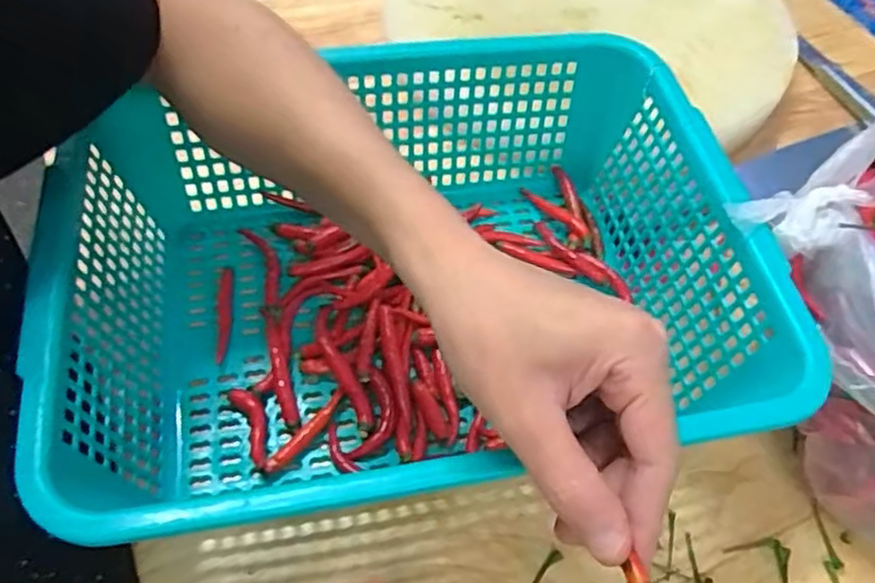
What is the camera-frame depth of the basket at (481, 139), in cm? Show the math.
Edges: (16, 487), (826, 340)
True span across the line of sight ≈ 50.9 cm
Span in the image = √((826 − 16)² + (487 − 340)²) = 823 px
Focal length ≈ 690 px
Distance from the camera = focal length × true span ÷ span in the image = 690 × 50.9 ÷ 823 = 42.7 cm
